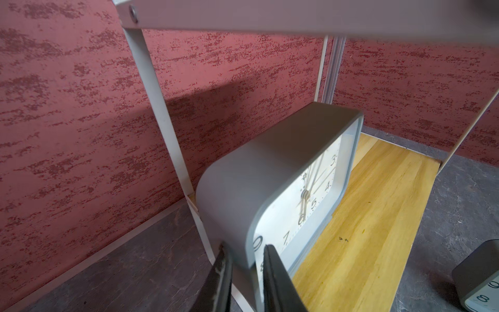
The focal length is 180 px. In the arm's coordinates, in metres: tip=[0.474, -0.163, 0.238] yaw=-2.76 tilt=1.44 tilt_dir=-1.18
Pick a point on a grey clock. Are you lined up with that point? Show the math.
Grey clock: pixel (269, 167)
Going straight down, the gripper lands at: (247, 253)
Gap right in the picture ≈ 0.014 m
Gap up in the picture ≈ 0.024 m
Picture right, in the arm's axes = (cos(yaw), sin(yaw)) = (cos(-2.76), sin(-2.76)) = (-0.928, -0.372)
Picture up, in the arm's axes = (-sin(yaw), cos(yaw)) = (0.372, -0.928)
Move = gap right × picture right + gap up × picture up = 0.014 × (-0.928, -0.372) + 0.024 × (0.372, -0.928) = (-0.004, -0.027) m
Goal = tip + move = (0.474, -0.163) + (-0.004, -0.027) = (0.470, -0.190) m
Length of the move = √((-0.004)² + (-0.027)²) = 0.027 m
Lined up (within 0.02 m)? 0.027 ≥ 0.02, so no
